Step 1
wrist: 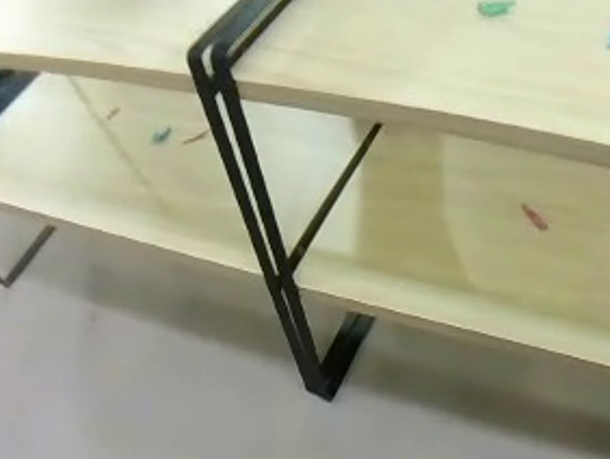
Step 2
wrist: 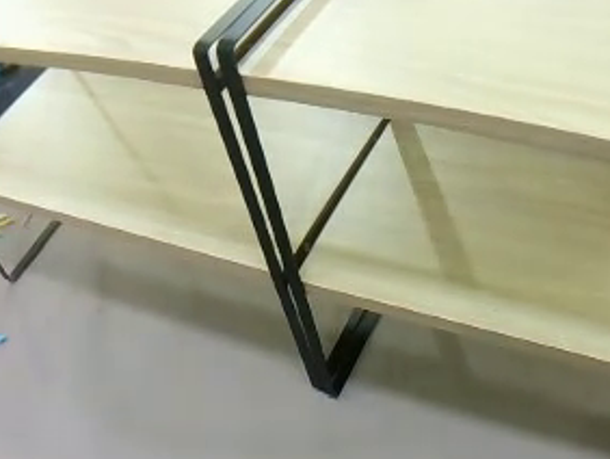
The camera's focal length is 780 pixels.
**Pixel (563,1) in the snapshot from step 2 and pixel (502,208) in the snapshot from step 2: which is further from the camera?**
Pixel (502,208) in the snapshot from step 2.

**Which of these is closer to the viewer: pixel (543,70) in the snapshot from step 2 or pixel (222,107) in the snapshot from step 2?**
Pixel (543,70) in the snapshot from step 2.

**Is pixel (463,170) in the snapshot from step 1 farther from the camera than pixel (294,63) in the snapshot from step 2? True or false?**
True.

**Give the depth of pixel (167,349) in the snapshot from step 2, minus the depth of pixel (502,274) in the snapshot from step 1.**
21.5 cm.

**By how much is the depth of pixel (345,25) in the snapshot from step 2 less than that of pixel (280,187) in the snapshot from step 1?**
18.8 cm.

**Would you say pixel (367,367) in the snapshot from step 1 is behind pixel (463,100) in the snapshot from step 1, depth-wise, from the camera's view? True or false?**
True.

